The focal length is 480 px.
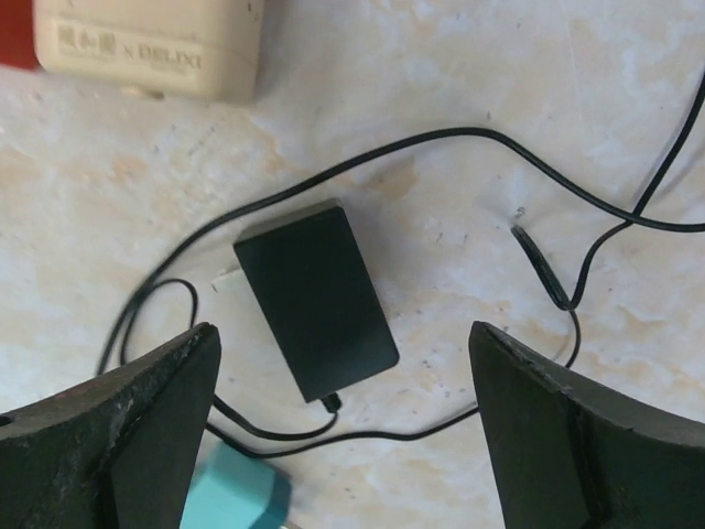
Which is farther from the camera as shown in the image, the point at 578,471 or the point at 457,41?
the point at 457,41

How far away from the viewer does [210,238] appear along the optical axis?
20.8 centimetres

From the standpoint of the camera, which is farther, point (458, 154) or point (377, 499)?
point (377, 499)

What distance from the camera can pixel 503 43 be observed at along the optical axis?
19.2 centimetres

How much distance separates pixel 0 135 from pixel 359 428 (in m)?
0.204

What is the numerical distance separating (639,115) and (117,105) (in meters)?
0.218

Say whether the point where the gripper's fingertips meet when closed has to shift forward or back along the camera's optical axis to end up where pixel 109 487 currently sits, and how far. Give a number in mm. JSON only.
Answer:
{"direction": "back", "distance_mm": 66}

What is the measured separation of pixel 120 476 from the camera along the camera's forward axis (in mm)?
87

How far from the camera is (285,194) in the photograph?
8.02 inches

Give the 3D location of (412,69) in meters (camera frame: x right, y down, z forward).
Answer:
(0.024, -0.079, 0.193)

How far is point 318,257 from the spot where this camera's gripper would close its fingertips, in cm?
4.2

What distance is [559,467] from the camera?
0.279ft

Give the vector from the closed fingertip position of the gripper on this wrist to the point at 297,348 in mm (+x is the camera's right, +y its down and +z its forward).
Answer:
(-19, 12, 41)

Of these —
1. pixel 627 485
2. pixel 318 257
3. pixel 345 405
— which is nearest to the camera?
pixel 627 485

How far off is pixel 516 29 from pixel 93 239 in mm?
198

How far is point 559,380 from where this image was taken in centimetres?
10.1

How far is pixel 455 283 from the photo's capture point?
22.0 centimetres

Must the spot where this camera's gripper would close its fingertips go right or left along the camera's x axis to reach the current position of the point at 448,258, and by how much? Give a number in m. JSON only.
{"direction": "right", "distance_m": 0.046}

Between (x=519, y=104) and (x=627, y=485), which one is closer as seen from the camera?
(x=627, y=485)

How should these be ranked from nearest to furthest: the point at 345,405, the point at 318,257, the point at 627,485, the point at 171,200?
the point at 627,485 → the point at 318,257 → the point at 171,200 → the point at 345,405

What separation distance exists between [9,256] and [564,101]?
247 millimetres

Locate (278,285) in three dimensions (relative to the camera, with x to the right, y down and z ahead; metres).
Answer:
(-0.028, 0.008, 0.183)

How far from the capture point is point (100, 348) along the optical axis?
0.721 ft

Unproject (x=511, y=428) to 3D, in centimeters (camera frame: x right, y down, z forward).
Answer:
(3.7, 3.8, 11.0)

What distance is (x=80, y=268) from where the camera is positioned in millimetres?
209

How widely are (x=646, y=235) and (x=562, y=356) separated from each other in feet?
0.226
